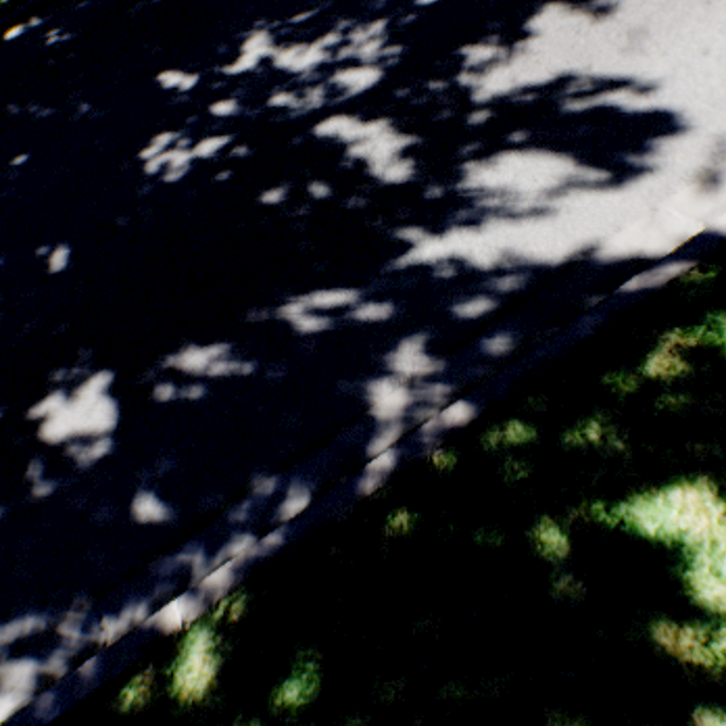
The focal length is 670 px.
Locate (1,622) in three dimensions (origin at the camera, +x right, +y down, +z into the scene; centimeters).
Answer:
(-210, 148, 427)

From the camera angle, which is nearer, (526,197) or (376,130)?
(526,197)

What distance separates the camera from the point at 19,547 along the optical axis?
4.48 metres

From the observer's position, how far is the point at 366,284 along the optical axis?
14.4ft

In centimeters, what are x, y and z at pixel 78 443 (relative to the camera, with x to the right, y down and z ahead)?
(-190, 50, 471)

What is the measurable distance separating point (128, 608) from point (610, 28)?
500 cm

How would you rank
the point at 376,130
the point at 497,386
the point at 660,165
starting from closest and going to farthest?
the point at 497,386 < the point at 660,165 < the point at 376,130

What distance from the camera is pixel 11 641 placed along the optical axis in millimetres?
4179

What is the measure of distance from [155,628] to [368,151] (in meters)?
3.44

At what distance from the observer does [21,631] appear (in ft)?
13.7

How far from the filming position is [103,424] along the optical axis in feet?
15.4

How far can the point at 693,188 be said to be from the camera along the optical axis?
3764 millimetres

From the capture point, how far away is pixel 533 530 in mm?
3166

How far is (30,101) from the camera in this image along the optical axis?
7588 millimetres

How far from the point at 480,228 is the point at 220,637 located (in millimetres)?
2749

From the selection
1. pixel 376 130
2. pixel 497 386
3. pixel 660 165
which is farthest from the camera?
pixel 376 130

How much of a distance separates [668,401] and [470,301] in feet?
4.25

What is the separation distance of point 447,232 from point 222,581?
8.04 ft

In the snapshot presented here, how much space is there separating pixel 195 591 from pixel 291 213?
2.66 metres

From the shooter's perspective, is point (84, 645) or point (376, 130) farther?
point (376, 130)

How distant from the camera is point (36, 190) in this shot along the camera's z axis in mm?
6533

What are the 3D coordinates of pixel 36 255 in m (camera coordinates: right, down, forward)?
(-2.86, -0.99, 5.98)
